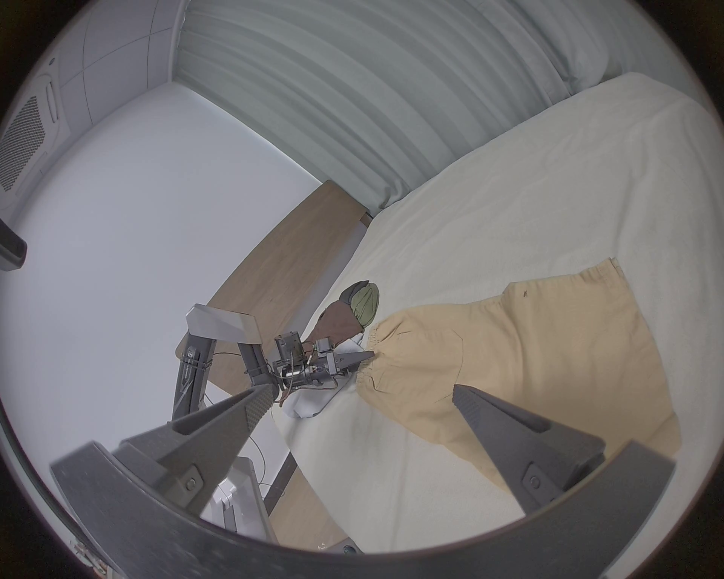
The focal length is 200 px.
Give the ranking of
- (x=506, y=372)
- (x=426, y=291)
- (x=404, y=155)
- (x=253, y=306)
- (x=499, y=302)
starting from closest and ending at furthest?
(x=506, y=372) → (x=499, y=302) → (x=426, y=291) → (x=253, y=306) → (x=404, y=155)

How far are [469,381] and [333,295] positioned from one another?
79.7 centimetres

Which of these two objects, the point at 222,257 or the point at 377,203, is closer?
the point at 222,257

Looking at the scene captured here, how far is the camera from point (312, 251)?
46.17 inches

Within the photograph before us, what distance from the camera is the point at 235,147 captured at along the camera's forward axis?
1.081 meters

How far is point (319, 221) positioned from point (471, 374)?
124.5 cm

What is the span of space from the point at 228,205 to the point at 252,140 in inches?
25.53

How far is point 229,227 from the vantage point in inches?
38.96

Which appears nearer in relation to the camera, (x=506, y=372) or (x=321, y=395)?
(x=506, y=372)

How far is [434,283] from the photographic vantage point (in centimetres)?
44.6

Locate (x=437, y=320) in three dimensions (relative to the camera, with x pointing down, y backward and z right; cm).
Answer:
(5.3, -32.1, 13.0)

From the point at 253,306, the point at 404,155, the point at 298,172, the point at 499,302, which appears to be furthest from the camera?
the point at 298,172

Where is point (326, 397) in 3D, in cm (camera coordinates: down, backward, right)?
(27.5, -46.3, -8.9)

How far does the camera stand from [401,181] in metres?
1.209

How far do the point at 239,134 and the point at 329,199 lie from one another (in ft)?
3.032

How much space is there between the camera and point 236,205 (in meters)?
1.033

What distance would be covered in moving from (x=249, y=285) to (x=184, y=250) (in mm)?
438

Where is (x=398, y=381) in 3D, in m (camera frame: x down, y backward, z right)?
(0.152, -0.306, 0.061)

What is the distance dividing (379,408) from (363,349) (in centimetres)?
21.0

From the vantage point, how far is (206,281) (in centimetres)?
86.9

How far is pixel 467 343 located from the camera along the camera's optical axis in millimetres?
267

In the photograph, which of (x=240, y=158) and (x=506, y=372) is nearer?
(x=506, y=372)

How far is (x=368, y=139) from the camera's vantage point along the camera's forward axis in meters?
1.031
